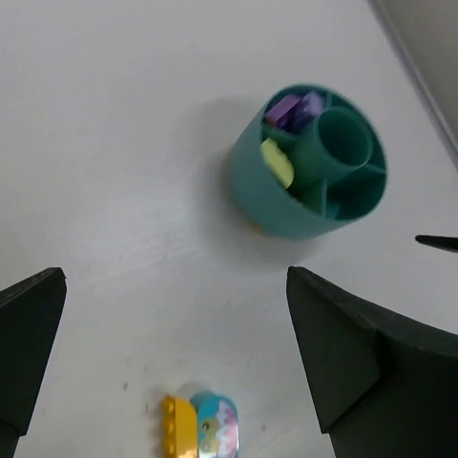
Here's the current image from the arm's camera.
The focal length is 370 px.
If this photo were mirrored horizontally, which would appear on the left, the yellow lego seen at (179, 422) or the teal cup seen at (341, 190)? the teal cup
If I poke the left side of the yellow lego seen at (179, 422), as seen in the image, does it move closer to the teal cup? yes
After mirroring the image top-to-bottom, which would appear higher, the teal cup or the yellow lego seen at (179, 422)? the yellow lego
